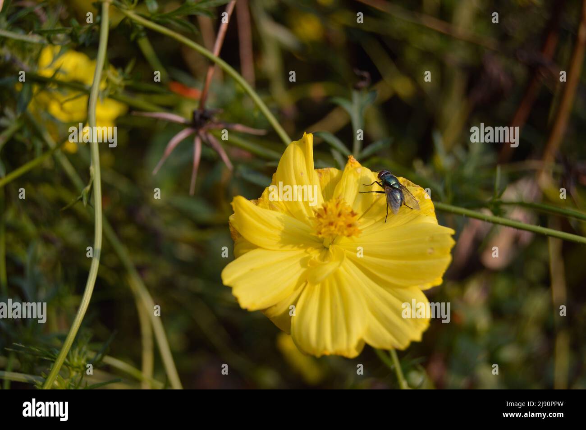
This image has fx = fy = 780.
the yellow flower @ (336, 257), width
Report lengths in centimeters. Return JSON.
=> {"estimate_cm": 4.4}
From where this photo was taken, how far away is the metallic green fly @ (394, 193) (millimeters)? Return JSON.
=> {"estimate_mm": 164}
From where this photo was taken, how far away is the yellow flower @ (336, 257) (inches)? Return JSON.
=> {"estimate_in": 6.4}
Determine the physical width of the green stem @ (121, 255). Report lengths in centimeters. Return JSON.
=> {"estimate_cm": 0.3}
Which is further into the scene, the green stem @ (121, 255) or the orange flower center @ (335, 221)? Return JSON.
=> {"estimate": "green stem"}
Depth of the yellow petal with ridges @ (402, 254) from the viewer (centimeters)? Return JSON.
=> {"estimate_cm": 15.8}
